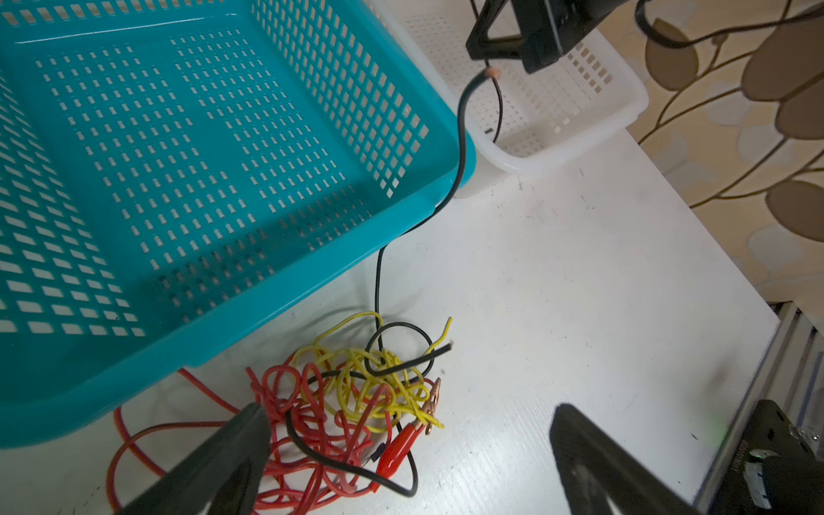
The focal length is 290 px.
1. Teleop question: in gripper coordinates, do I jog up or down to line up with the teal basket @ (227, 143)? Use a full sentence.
In the gripper's own frame, pointing straight at the teal basket @ (227, 143) requires the gripper to move up.
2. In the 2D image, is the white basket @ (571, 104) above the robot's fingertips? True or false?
True.
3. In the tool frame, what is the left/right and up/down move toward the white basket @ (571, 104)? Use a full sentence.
In the tool frame, pointing the fingers straight at the white basket @ (571, 104) calls for a shift of 208 millimeters right and 86 millimeters up.
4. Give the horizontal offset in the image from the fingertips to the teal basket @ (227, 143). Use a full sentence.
The side-to-side move that centers the gripper on the teal basket @ (227, 143) is 163 millimeters left.
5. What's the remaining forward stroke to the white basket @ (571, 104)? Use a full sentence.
The gripper's remaining advance to be level with the white basket @ (571, 104) is 343 millimeters.
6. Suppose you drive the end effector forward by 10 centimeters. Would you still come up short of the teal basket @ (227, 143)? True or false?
true
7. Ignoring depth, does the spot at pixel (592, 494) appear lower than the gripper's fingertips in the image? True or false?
True.
